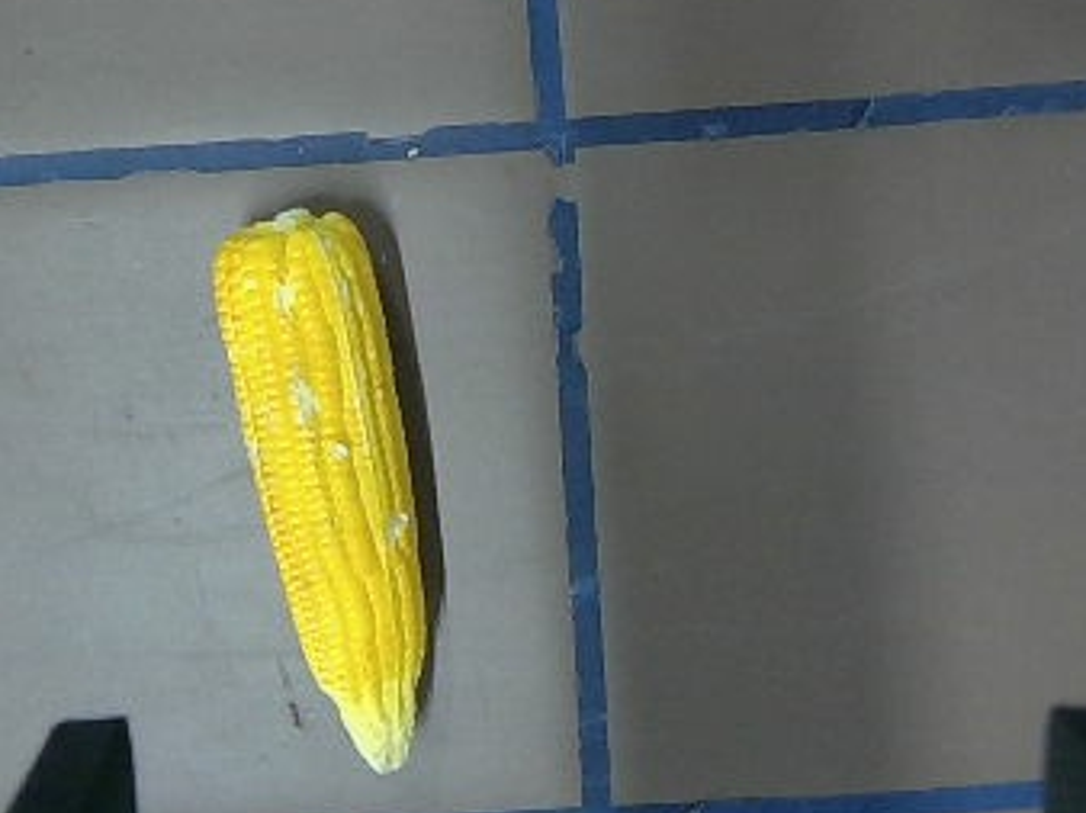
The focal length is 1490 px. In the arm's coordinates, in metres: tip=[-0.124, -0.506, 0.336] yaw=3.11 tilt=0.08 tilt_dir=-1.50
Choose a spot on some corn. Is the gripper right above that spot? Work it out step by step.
Corn: pixel (300, 303)
Spot straight below the gripper: (516, 344)
Offset right in the picture ~ -0.068 m
Offset up in the picture ~ 0.020 m
Picture right, in the arm's axes = (cos(yaw), sin(yaw)) = (cos(3.11), sin(3.11)) = (-1.000, 0.032)
Picture up, in the arm's axes = (-sin(yaw), cos(yaw)) = (-0.032, -1.000)
Move = offset right * picture right + offset up * picture up = -0.068 * (-1.000, 0.032) + 0.020 * (-0.032, -1.000) = (0.067, -0.022) m
Target = tip + move = (-0.124, -0.506) + (0.067, -0.022) = (-0.057, -0.528) m
Distance to move = sqrt(0.067**2 + (-0.022)**2) = 0.071 m
Lined up (within 0.02 m)? 0.071 >= 0.02, so no
